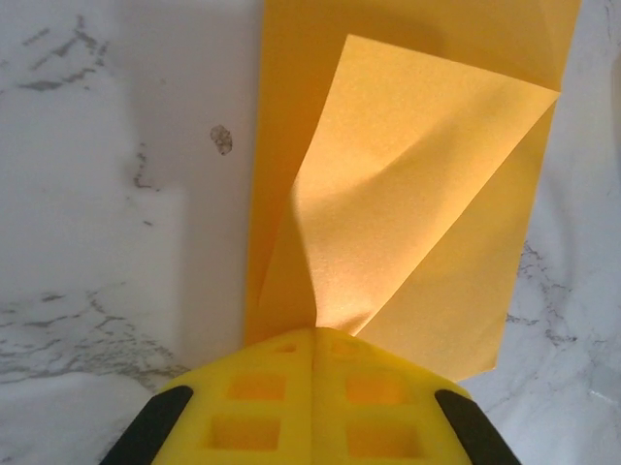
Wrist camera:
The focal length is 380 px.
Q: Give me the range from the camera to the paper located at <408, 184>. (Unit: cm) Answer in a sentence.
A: In camera coordinates, the paper located at <408, 184> has a depth of 9.4 cm.
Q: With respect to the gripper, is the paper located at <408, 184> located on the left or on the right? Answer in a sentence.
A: The paper located at <408, 184> is positioned to the gripper's right.
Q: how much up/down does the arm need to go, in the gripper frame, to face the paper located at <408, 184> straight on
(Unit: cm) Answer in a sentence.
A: In tool coordinates, the vertical delta from the gripper's pointing axis to the paper located at <408, 184> is 3.6 cm up.
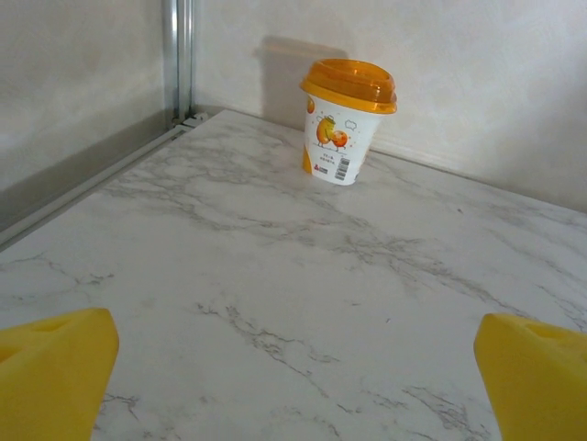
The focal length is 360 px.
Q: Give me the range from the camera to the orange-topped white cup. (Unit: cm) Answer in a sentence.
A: In camera coordinates, the orange-topped white cup has a depth of 34.2 cm.
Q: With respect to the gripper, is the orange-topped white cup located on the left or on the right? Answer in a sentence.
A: The orange-topped white cup is positioned to the gripper's right.
